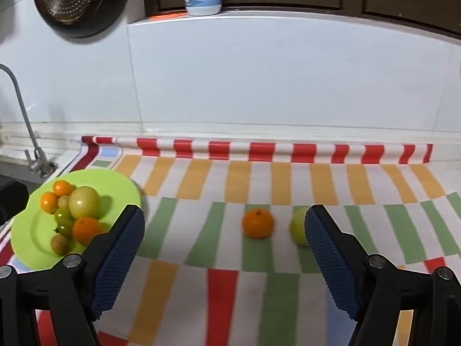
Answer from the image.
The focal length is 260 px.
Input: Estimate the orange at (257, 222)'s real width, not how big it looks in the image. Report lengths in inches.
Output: I'd estimate 1.6 inches.
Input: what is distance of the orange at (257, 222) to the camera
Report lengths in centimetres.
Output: About 30.1 centimetres from the camera.
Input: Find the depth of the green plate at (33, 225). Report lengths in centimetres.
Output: I'd say 30.4 centimetres.
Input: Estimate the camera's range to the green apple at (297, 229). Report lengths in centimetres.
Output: It's 28.9 centimetres away.
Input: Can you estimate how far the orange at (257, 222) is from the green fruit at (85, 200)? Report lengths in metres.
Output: I'd say 0.232 metres.
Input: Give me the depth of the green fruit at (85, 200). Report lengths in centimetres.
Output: I'd say 31.6 centimetres.
